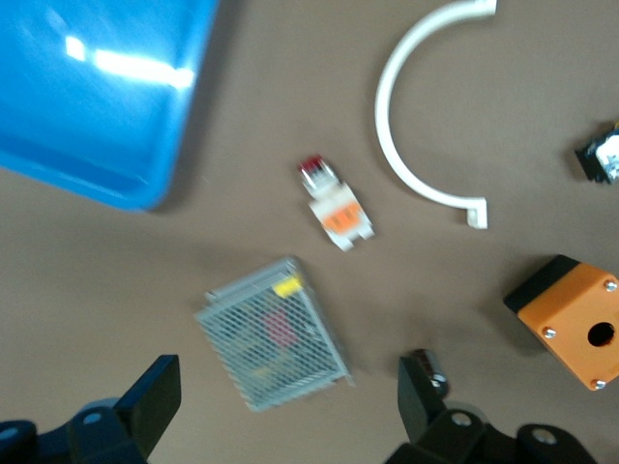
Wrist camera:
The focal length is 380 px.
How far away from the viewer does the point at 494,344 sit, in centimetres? 36.7 centimetres
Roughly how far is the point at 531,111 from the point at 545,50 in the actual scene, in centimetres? 4.9 centimetres
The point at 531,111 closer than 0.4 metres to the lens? yes
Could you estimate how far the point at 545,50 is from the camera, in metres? 0.309 metres
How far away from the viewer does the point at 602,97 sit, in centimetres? 31.5 centimetres
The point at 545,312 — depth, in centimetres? 30.5 centimetres
